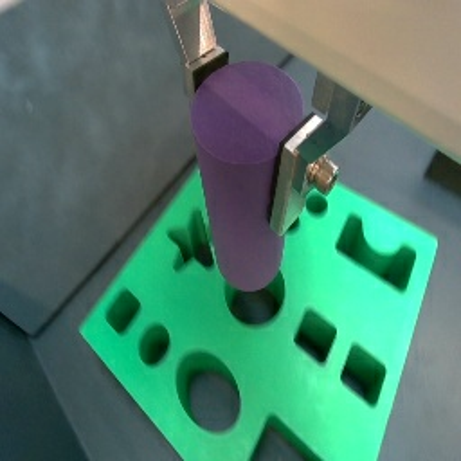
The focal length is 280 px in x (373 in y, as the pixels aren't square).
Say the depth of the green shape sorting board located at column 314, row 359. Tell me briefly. Roughly 26.2 centimetres.
